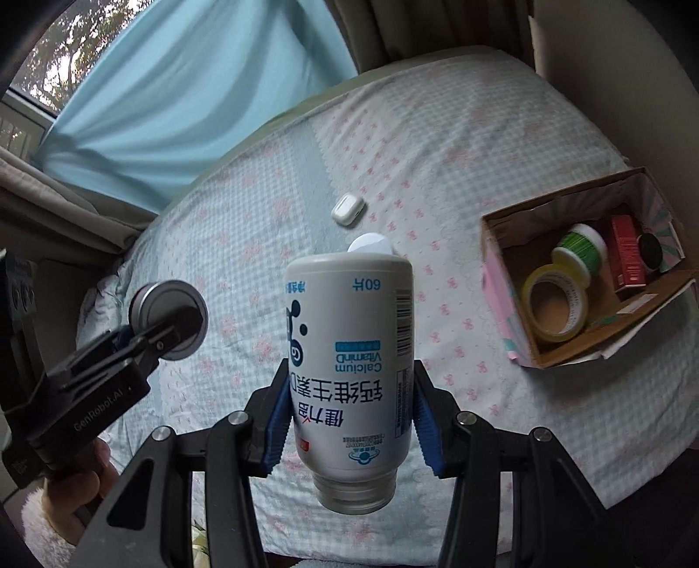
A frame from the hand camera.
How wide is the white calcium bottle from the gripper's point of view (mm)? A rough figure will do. 43 millimeters.
